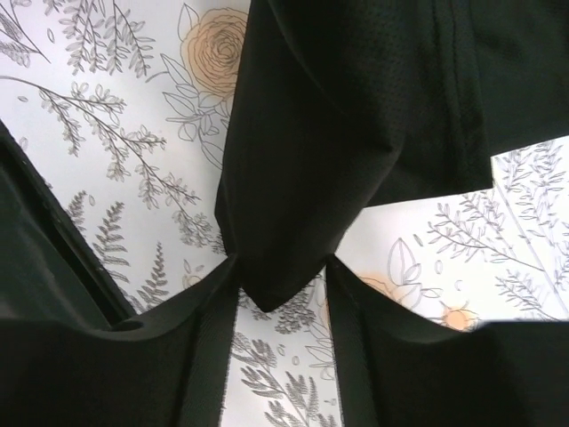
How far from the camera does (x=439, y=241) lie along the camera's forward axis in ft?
0.591

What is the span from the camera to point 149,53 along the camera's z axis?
16.4 centimetres

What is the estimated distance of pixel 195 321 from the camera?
0.080 meters

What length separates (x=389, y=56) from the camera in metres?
0.087

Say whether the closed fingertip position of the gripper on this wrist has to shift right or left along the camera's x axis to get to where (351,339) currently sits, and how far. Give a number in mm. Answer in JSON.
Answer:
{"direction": "right", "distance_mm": 18}

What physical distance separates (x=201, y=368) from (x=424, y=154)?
130mm

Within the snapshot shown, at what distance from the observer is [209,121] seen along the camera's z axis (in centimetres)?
17.0

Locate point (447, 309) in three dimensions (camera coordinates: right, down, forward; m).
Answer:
(0.088, 0.050, 0.188)

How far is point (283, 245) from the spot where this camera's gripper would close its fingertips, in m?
0.020

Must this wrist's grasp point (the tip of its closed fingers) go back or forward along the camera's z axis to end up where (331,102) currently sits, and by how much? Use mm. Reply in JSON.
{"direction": "back", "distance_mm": 50}

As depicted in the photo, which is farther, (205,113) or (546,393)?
(205,113)

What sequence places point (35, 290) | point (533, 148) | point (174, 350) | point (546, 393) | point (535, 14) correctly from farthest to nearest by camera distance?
1. point (35, 290)
2. point (533, 148)
3. point (535, 14)
4. point (174, 350)
5. point (546, 393)

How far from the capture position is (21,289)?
191 millimetres

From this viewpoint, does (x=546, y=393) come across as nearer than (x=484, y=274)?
Yes

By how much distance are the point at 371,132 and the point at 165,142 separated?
0.113 metres

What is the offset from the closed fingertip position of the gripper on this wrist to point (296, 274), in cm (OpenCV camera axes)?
(0.6, 0.4, -1.0)

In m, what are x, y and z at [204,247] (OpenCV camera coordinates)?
(-0.042, 0.016, 0.183)

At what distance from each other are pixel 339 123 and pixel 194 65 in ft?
0.319

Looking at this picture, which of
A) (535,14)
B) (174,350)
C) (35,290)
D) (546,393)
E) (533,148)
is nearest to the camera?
(546,393)

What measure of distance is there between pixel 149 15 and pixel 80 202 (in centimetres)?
9.8

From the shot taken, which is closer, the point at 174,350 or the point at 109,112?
the point at 174,350

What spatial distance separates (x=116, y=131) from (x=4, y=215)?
0.078 m

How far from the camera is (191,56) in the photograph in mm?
164

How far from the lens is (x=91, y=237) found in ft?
0.602

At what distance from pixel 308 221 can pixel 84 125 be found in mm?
127

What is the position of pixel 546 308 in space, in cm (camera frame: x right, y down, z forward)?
(14.1, 4.9, 18.7)

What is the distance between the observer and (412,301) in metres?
0.187
